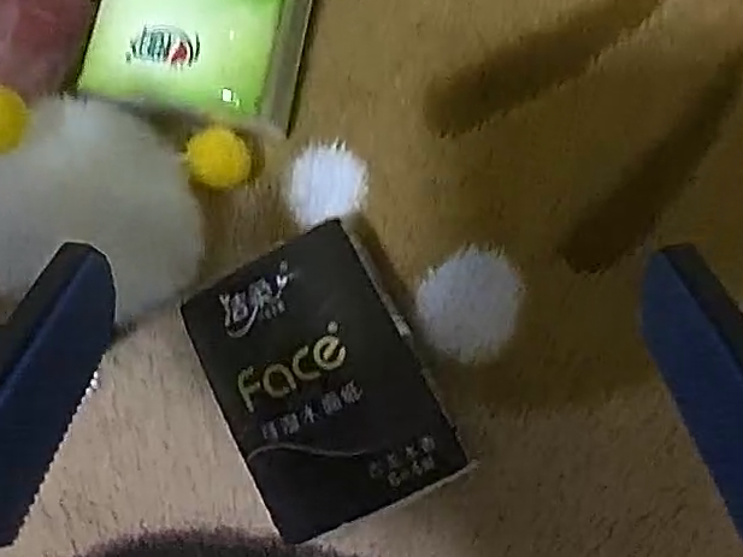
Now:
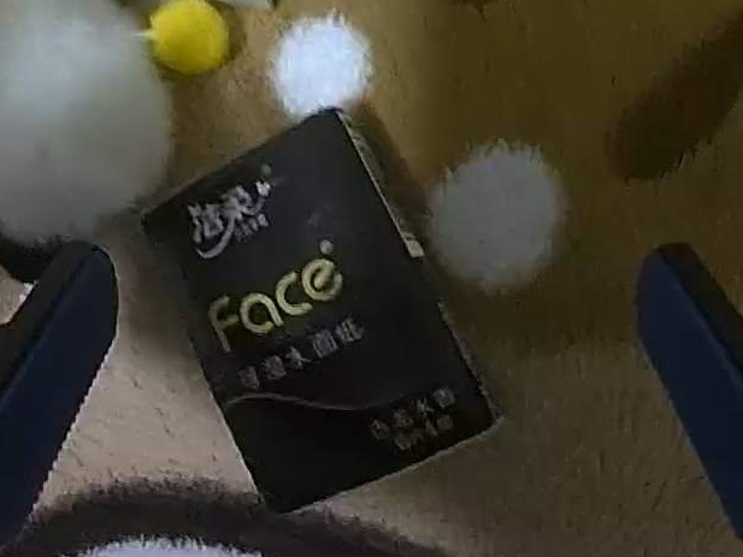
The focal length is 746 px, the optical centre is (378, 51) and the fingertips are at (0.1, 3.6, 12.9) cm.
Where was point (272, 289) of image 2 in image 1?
[289, 360]
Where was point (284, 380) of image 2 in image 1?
[298, 433]
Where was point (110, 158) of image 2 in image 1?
[152, 256]
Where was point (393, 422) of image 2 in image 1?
[386, 464]
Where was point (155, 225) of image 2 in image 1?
[191, 311]
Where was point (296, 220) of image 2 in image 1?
[309, 307]
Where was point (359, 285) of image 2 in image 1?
[359, 356]
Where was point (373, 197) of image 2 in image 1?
[370, 289]
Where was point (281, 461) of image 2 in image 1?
[293, 500]
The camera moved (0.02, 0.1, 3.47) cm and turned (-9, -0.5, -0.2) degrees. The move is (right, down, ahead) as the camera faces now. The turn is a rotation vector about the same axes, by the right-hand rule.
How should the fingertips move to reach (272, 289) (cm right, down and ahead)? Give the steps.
Match in image 1: (289, 360)
Lens distortion: too large to triangulate
Estimated depth ≈ 12.2 cm
Right of the camera ≈ -1.8 cm
Down from the camera ≈ 4.1 cm
From the fingertips = (right, down, depth) − fingertips = (-1.8, 4.1, 12.2) − (0.1, 3.6, 12.9) = (-1.9, 0.5, -0.7) cm
Would the fingertips close on that exact spot? yes
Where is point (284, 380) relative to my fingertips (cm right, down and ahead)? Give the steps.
Match in image 1: (298, 433)
Lens distortion: too large to triangulate
Estimated depth ≈ 11.6 cm
Right of the camera ≈ -1.6 cm
Down from the camera ≈ 5.5 cm
From the fingertips = (right, down, depth) − fingertips = (-1.6, 5.5, 11.6) − (0.1, 3.6, 12.9) = (-1.7, 1.9, -1.3) cm
Would the fingertips close on that exact spot? maybe
